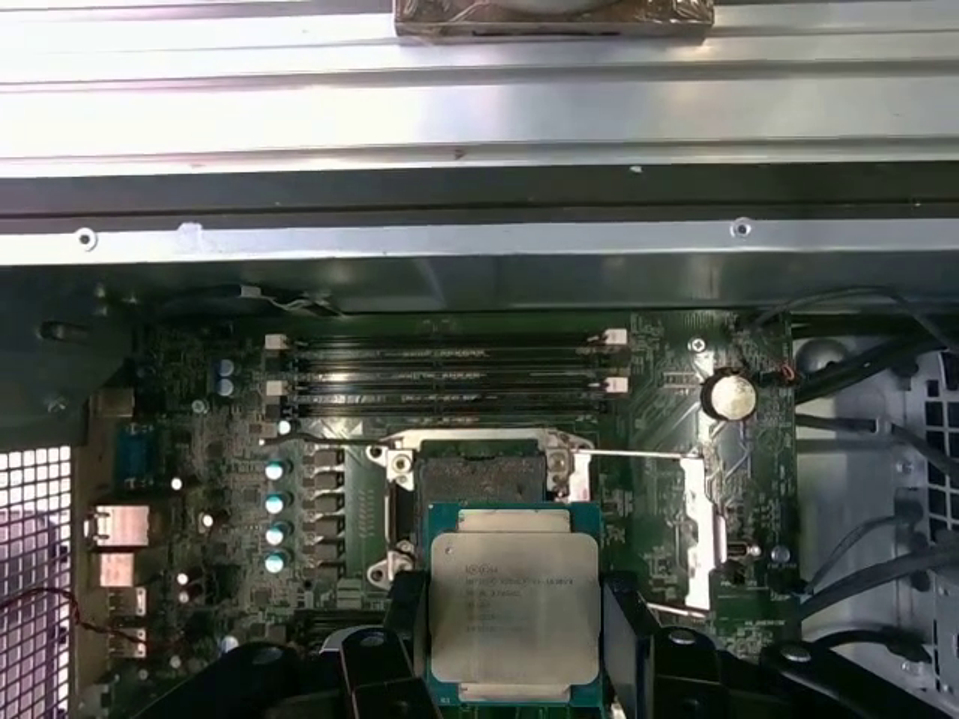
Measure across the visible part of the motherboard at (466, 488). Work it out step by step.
Actual size ≈ 29.7 cm
Edge pixels: (110, 521), (795, 459)
Apparent size = √((795 - 110)² + (521 - 459)²) = 688 px
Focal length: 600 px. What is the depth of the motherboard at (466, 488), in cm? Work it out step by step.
Distance = focal length · actual size / apparent size = 600 · 29.7 / 688 = 25.9 cm
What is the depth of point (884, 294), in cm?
23.0
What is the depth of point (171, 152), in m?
0.296
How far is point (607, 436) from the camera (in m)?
0.269
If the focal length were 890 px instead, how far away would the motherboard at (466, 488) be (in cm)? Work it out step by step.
Distance = focal length · actual size / apparent size = 890 · 29.7 / 688 = 38.4 cm
